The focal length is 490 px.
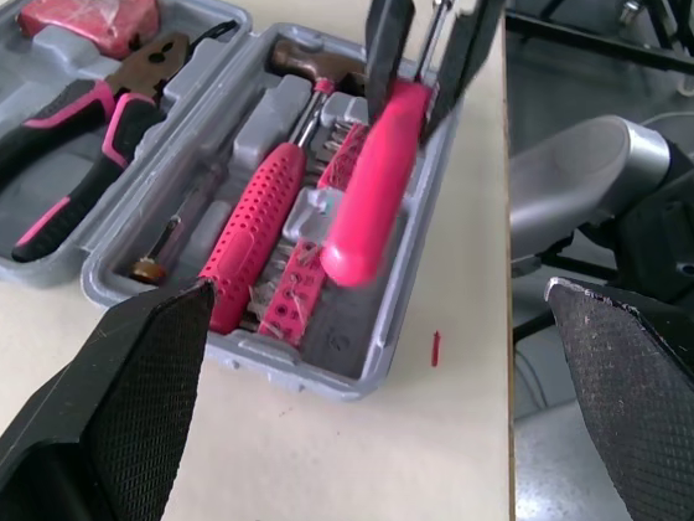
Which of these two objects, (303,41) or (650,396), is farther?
(303,41)

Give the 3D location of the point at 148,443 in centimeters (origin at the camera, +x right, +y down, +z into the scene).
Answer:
(-2.8, 2.6, 6.9)

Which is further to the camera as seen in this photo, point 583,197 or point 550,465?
point 583,197

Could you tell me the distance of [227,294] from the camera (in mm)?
176

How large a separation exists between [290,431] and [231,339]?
0.039 metres

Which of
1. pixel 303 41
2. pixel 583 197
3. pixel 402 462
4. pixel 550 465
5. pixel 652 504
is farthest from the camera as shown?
pixel 583 197

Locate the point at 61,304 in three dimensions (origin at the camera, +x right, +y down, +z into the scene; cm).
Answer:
(-11.0, 1.7, 18.7)

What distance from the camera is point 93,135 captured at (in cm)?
21.8

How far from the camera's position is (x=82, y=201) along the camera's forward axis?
0.188m

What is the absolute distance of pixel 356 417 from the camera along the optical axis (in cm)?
17.7

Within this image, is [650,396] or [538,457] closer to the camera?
[650,396]

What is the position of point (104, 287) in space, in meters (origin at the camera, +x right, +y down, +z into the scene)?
(-0.083, 0.009, 0.168)

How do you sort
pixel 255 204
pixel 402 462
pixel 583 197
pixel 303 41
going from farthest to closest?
pixel 583 197, pixel 303 41, pixel 255 204, pixel 402 462

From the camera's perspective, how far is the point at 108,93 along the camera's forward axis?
0.220 metres

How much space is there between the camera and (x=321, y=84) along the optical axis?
0.813 feet

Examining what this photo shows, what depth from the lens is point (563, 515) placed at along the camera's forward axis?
0.956ft

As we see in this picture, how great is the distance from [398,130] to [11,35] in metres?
0.208

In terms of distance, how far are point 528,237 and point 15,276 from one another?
1.232 feet

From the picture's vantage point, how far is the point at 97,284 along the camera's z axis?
167 millimetres

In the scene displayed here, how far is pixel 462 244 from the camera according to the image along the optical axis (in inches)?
8.91

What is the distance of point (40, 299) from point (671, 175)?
15.10 inches

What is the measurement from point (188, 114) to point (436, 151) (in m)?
0.115

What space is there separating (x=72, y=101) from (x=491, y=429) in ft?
0.726
